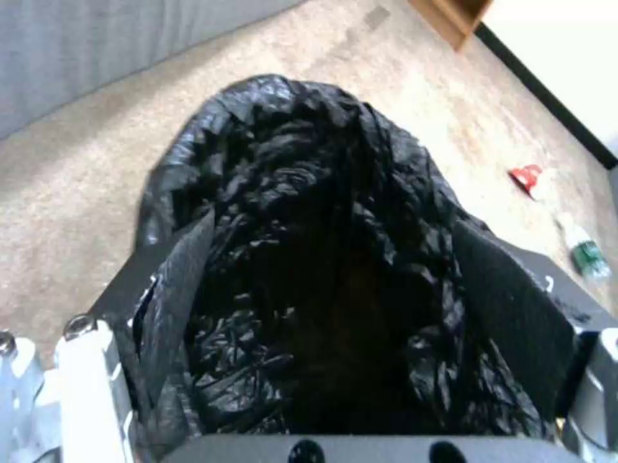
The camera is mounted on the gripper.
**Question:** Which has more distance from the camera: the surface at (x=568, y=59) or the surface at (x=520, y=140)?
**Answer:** the surface at (x=568, y=59)

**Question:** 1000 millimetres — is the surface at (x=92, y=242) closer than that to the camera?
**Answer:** yep

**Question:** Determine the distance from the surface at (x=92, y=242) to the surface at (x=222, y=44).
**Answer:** ~412 millimetres

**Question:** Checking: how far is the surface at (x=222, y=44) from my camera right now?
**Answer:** ~655 millimetres

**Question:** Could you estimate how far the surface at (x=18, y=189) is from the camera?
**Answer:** ~381 millimetres

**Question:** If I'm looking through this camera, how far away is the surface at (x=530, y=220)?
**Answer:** ~935 millimetres

